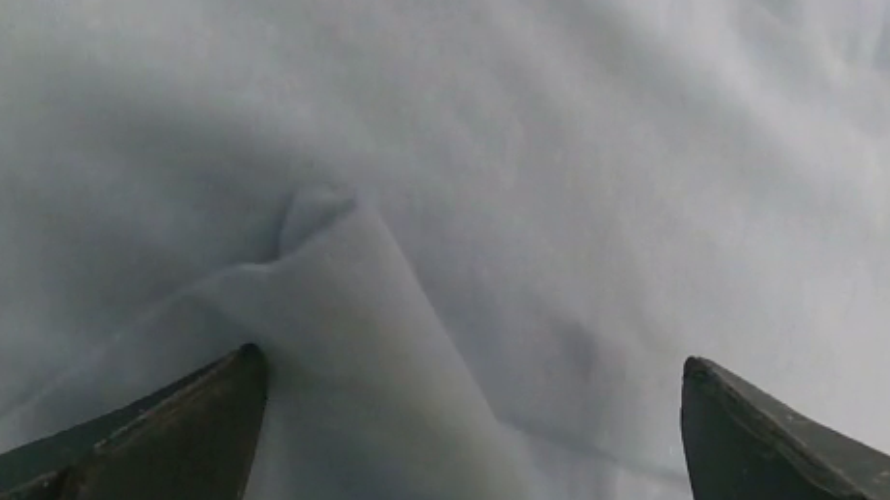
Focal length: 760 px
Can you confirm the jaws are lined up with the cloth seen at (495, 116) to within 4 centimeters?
Yes.
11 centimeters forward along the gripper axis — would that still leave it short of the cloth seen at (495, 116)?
No.
